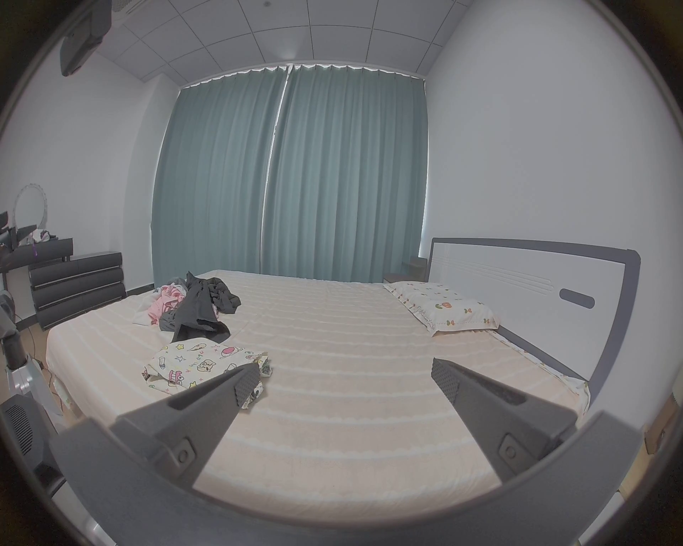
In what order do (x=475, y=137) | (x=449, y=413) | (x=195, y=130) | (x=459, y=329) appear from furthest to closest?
(x=195, y=130) > (x=475, y=137) > (x=459, y=329) > (x=449, y=413)

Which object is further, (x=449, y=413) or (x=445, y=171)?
(x=445, y=171)

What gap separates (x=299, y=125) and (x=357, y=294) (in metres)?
1.796

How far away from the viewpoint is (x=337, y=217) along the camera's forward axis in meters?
1.796

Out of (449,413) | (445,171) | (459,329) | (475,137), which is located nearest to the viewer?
(449,413)

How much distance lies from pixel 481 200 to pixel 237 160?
2237 mm

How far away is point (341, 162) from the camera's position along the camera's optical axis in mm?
1679

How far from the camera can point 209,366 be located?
1.164ft

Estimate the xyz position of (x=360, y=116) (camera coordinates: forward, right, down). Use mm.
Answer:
(1573, 201, -1664)

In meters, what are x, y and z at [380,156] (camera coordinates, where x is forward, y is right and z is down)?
(1.684, 0.401, -1.203)

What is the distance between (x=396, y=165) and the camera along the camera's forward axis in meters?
1.705

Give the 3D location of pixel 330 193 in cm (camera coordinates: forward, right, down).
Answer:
(174.1, -10.8, -80.1)

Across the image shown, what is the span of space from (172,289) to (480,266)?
159.8 cm

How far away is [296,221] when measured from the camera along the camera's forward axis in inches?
70.20

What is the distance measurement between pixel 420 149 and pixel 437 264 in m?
1.281

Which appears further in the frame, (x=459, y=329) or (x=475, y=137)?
(x=475, y=137)

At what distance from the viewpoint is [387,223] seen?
1.833m

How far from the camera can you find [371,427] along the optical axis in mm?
295

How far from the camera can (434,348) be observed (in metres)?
0.602

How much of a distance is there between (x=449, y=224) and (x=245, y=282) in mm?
1637

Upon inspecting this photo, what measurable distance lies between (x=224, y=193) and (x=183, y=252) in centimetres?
88.4

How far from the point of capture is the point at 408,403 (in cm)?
36.0
